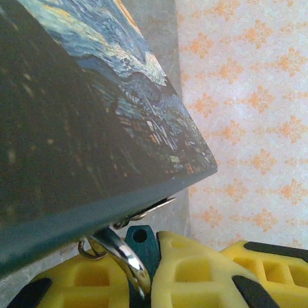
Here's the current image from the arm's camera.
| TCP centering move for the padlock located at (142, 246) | Right by 0.0 cm; up by 1.2 cm |
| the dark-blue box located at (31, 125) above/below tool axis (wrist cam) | Up by 5.4 cm |
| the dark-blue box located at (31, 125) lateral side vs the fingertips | Left |
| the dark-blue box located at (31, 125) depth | 5.2 cm |
